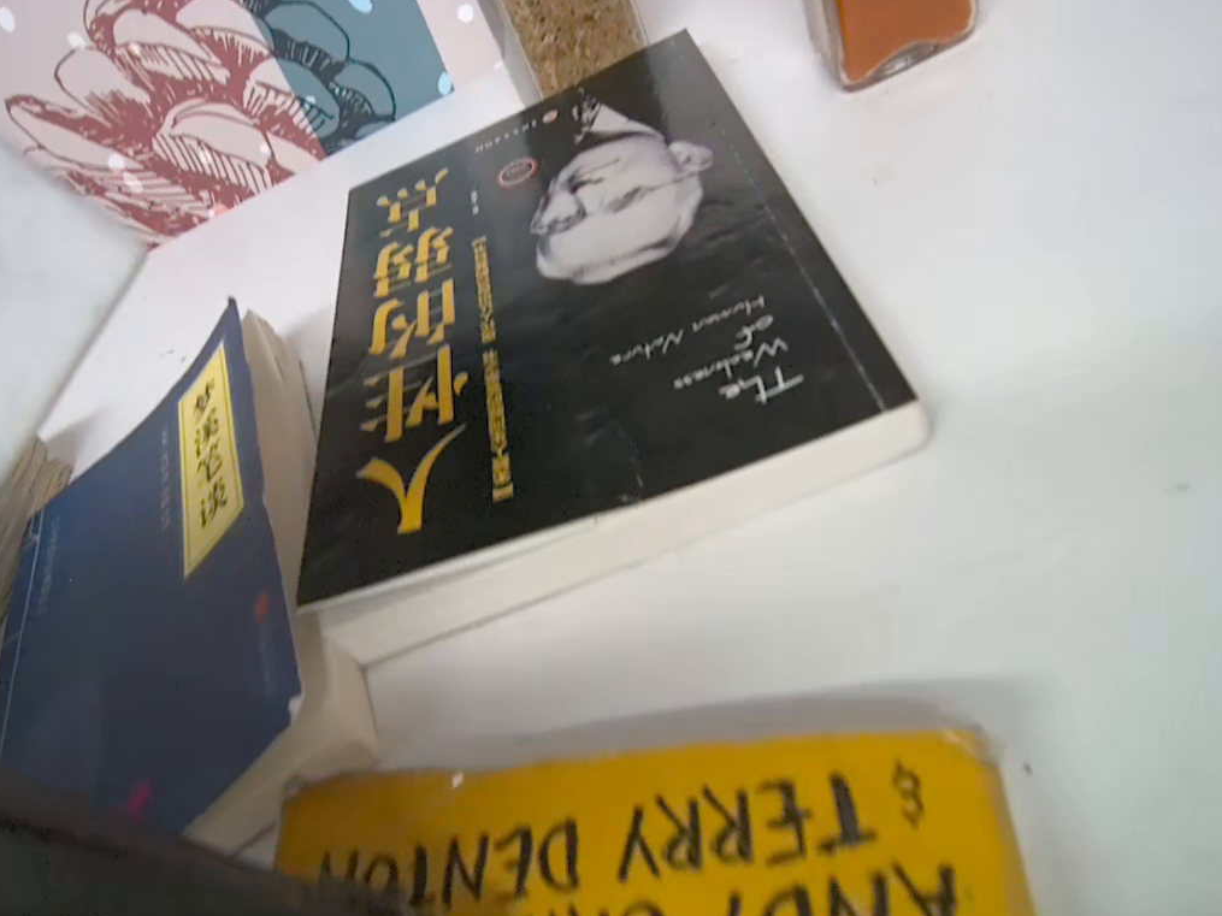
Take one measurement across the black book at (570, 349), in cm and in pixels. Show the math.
True size: about 14.1 cm
Edges: (318, 471), (813, 233)
Size in the image = sqrt((813 - 318)^2 + (471 - 233)^2) = 549 px
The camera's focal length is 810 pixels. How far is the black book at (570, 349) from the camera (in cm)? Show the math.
Depth = focal length * true size / size in the image = 810 * 14.1 / 549 = 20.8 cm
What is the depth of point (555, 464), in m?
0.188
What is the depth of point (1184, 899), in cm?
10.7
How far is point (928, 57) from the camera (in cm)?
24.3
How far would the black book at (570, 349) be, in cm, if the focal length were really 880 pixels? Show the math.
Depth = focal length * true size / size in the image = 880 * 14.1 / 549 = 22.6 cm
